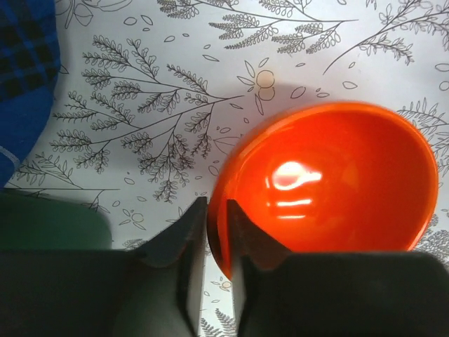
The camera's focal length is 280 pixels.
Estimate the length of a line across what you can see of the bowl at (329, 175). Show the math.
Actual size ≈ 10.3 cm
Edge pixels: (210, 202), (437, 165)
Apparent size = √((437 − 210)² + (202 − 165)²) = 230 px
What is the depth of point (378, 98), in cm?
16.5
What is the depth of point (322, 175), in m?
0.154
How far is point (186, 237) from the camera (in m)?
0.090
